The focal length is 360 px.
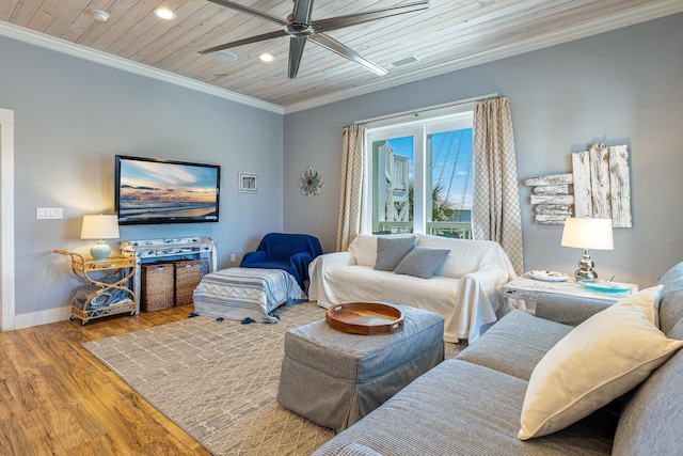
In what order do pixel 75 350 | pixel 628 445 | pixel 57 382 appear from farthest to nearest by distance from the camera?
pixel 75 350
pixel 57 382
pixel 628 445

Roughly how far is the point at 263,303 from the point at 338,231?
176 centimetres

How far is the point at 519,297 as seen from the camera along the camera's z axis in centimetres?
278

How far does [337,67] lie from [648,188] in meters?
3.22

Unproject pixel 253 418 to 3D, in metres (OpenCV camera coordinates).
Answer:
(-0.49, 1.05, 1.97)

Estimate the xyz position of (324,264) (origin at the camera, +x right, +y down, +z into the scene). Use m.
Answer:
(-0.19, 0.42, 4.19)

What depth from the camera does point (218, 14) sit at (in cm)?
299

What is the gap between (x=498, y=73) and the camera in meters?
3.71

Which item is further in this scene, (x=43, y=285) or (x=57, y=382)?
(x=43, y=285)

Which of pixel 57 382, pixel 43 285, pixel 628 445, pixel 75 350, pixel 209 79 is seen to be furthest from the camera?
pixel 209 79

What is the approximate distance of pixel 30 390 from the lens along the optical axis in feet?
7.38

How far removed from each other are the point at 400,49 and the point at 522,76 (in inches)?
48.8

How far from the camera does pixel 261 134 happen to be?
18.2 feet

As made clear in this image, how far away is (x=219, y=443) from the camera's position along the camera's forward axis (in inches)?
69.1

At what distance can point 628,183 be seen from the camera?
301cm

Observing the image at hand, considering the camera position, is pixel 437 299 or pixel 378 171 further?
pixel 378 171

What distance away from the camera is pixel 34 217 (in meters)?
3.51

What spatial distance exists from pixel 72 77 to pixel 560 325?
16.0 ft

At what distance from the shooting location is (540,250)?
138 inches

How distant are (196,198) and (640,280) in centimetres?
474

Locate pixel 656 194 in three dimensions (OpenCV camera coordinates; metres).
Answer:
(2.57, -0.27, 2.91)

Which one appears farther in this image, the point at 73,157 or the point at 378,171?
the point at 378,171

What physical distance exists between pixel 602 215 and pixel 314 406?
2.92m
